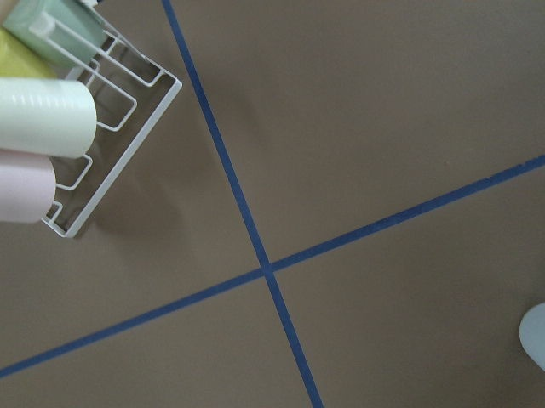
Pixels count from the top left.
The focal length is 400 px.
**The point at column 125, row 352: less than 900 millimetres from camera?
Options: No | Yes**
Yes

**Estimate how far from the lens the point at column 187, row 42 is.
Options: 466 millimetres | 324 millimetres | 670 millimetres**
466 millimetres

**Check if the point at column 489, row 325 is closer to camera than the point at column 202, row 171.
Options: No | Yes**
Yes

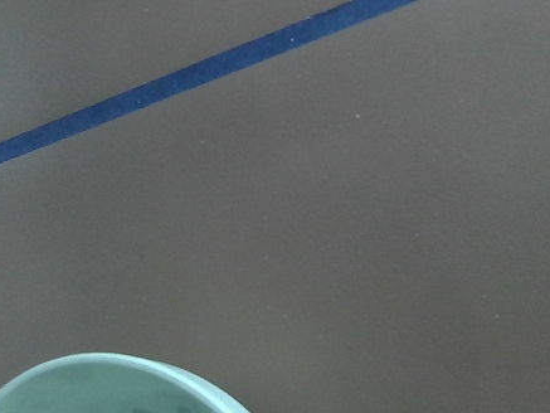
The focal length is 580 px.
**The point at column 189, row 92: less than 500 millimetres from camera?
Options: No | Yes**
Yes

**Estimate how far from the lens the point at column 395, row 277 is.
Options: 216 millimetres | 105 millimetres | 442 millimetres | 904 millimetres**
216 millimetres

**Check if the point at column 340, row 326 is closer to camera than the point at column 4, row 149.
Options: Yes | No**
Yes

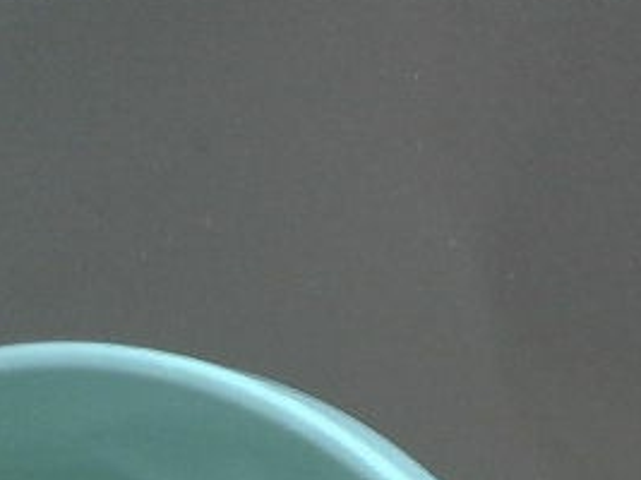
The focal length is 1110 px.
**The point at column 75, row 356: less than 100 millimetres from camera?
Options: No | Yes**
No

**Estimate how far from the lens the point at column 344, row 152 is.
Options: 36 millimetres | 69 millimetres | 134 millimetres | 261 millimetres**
261 millimetres

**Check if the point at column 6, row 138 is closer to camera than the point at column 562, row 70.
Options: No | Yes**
No

